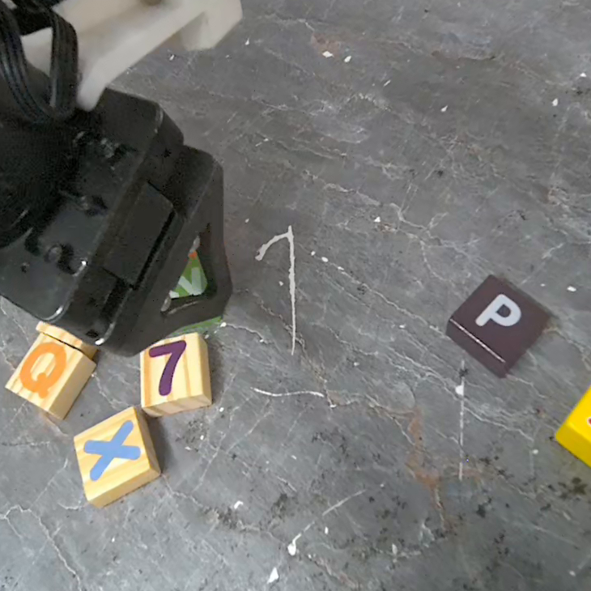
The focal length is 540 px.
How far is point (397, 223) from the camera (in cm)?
28.0
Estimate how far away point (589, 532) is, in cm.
20.4
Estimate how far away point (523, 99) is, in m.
0.301
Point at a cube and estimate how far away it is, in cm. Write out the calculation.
Location: (117, 463)
Edges: (82, 475), (150, 438)
Apparent size = sqrt((150 - 82)^2 + (475 - 438)^2) = 77 px
Physical size ≈ 3.3 cm
Distance = focal length * physical size / apparent size = 540 * 3.3 / 77 = 23.1 cm
